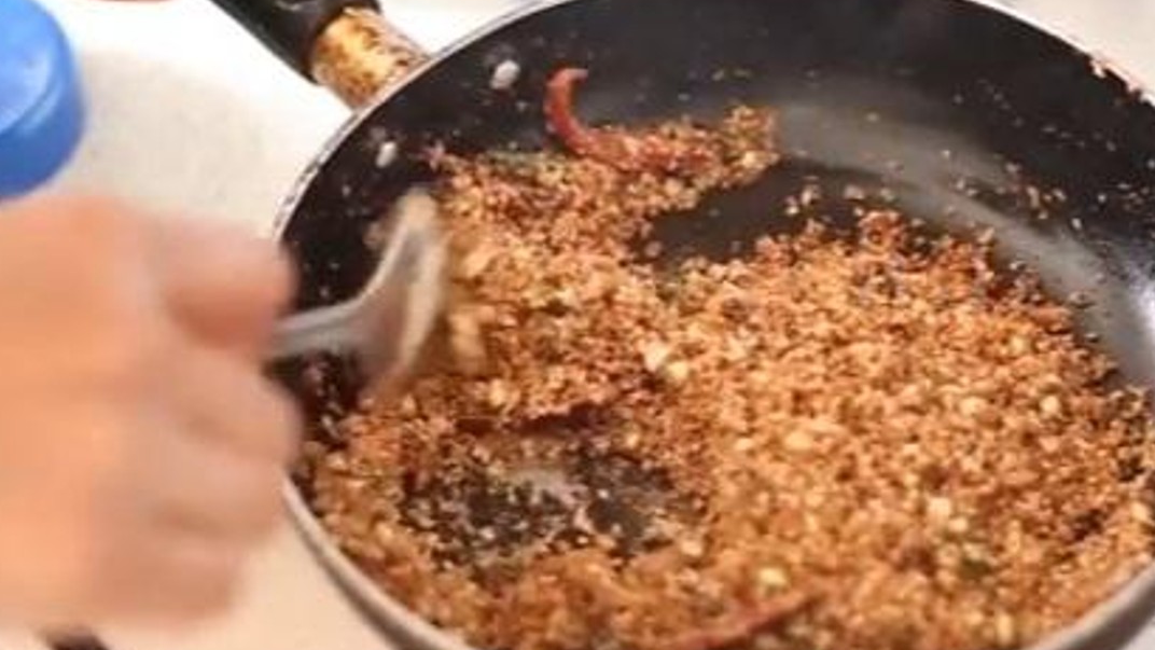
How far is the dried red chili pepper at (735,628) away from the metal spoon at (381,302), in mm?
roughly 117 millimetres
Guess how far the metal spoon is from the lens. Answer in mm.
roughly 1007 millimetres
